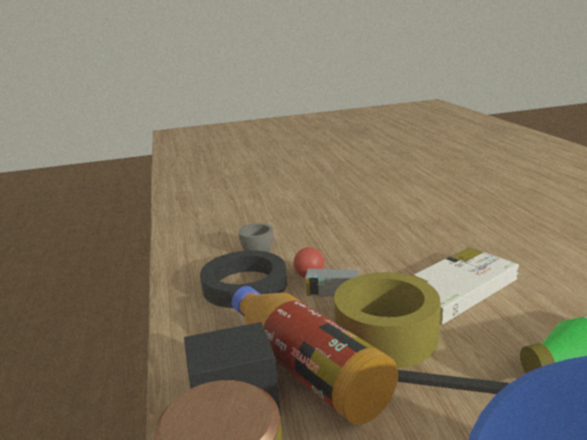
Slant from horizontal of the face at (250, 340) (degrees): 0
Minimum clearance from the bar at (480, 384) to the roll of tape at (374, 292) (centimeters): 0.6
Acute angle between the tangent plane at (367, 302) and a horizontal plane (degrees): 90
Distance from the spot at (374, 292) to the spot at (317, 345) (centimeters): 14.5
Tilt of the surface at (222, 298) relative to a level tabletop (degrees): 90
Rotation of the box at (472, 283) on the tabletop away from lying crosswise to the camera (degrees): 38
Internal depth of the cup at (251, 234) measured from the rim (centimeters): 3.3
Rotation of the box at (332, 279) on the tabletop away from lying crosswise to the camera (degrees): 9
